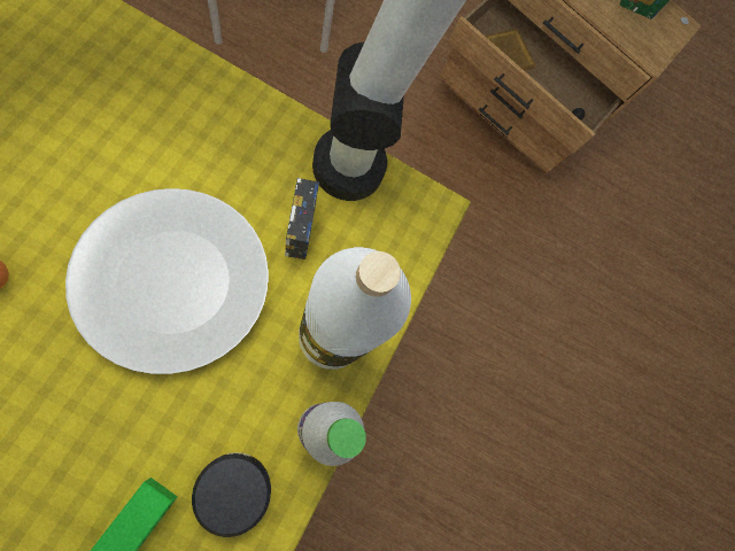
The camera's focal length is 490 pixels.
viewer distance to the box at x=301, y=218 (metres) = 0.603
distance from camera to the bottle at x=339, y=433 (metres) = 0.393
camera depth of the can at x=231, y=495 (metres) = 0.544
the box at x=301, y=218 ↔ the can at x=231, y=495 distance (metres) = 0.325
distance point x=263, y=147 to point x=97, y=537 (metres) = 0.516
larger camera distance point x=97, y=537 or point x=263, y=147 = point x=263, y=147
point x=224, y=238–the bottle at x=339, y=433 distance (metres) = 0.347
